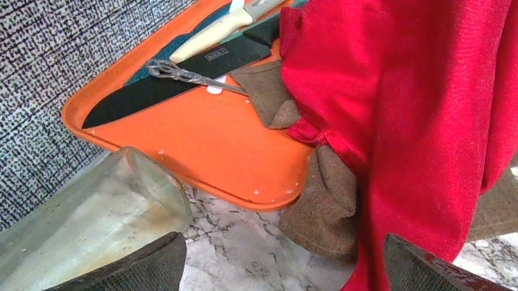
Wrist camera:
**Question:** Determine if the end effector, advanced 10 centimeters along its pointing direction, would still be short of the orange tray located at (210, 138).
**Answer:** Yes

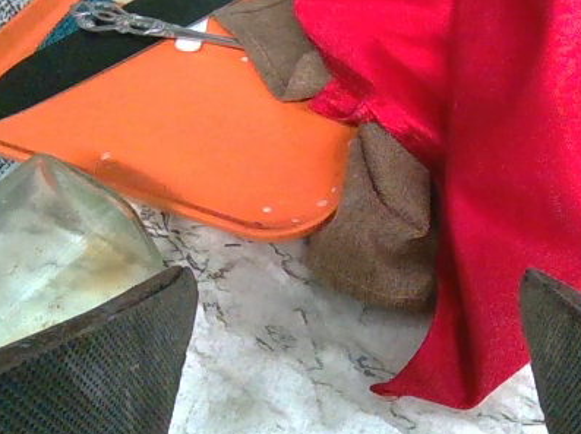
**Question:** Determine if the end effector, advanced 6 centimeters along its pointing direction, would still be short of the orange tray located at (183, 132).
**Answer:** Yes

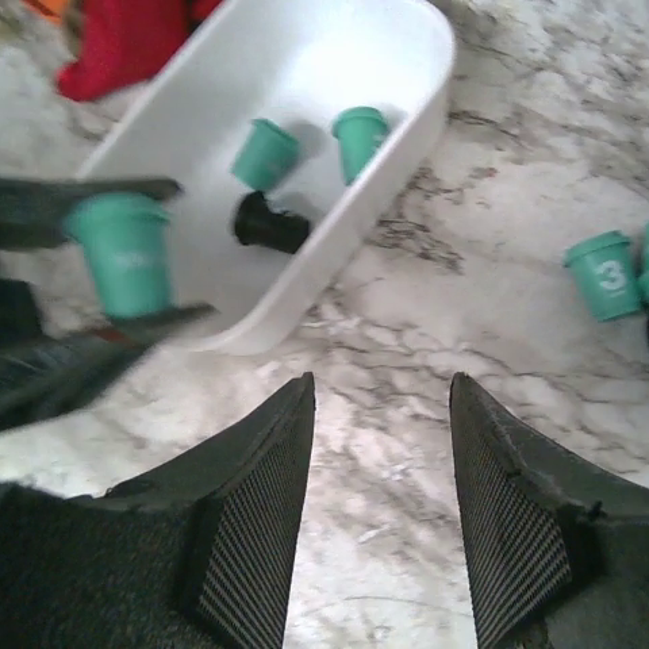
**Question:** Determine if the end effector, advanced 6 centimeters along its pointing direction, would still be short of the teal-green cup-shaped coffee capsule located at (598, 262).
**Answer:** Yes

